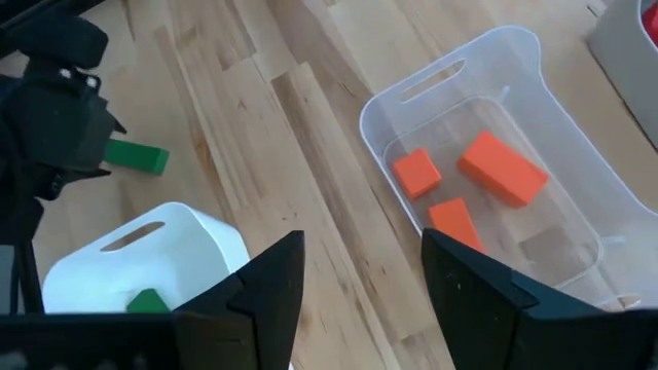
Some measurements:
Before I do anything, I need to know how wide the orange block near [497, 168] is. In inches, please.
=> About 1.5 in
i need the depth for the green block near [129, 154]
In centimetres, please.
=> About 35.4 cm
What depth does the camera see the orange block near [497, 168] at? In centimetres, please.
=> About 26.1 cm
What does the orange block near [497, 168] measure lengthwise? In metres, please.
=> About 0.060 m
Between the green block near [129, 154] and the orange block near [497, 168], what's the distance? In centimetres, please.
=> About 36.0 cm
